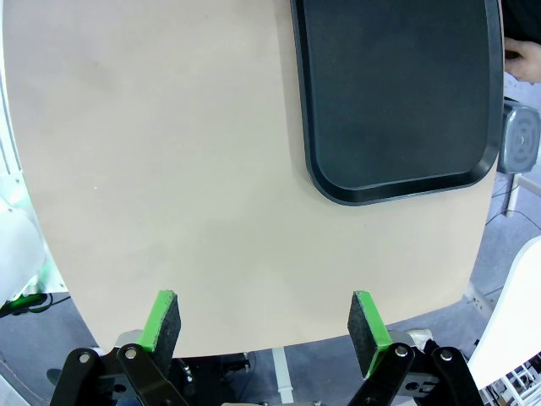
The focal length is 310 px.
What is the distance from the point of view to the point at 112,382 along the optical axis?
0.079m

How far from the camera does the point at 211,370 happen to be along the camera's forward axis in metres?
1.235

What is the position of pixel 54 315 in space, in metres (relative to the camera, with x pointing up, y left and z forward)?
(-0.622, 1.290, 1.407)

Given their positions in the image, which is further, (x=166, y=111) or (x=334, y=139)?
(x=334, y=139)

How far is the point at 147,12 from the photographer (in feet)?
0.729

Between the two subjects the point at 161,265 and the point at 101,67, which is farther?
the point at 161,265

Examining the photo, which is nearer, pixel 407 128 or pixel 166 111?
pixel 166 111

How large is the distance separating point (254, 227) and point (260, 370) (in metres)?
1.515

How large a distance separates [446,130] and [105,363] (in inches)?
14.63

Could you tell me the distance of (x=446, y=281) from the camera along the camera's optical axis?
41.5 cm

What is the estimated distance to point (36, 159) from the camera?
26.1cm

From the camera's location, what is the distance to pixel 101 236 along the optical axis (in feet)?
1.017

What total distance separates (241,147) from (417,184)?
203mm

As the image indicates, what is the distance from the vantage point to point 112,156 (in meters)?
0.275

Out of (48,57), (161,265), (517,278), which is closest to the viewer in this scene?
(48,57)

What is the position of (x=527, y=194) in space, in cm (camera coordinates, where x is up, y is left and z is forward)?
(10.2, -162.5, 143.8)

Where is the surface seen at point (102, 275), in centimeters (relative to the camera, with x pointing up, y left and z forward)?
(-7.9, 20.9, 33.1)

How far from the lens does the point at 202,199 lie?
0.308 meters

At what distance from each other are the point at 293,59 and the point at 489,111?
0.841 feet

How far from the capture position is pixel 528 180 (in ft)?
4.140

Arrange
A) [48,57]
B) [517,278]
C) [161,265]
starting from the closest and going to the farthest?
[48,57]
[161,265]
[517,278]

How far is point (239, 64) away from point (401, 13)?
175mm

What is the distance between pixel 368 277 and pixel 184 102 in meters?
0.305
